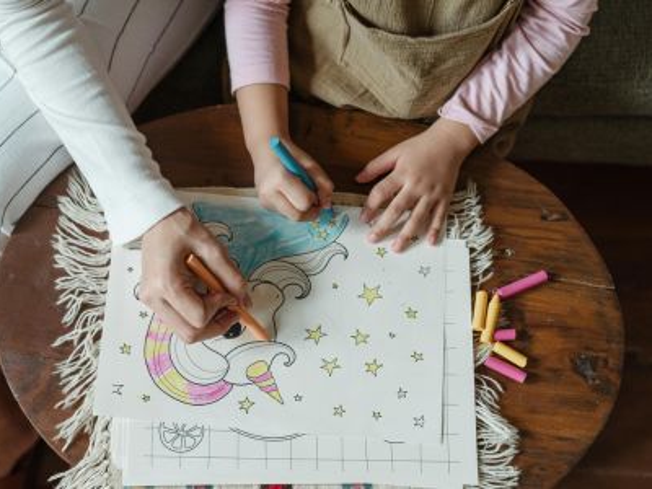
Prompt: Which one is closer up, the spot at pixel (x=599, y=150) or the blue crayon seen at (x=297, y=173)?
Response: blue crayon seen at (x=297, y=173)

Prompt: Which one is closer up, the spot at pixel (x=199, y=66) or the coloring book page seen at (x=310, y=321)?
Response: coloring book page seen at (x=310, y=321)

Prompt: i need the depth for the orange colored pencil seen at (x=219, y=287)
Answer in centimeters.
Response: 102.4

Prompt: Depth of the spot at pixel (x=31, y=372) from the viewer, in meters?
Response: 1.023

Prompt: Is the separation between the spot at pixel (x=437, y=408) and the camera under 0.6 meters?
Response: No.

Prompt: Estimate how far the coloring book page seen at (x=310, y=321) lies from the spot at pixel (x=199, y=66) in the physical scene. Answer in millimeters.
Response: 399

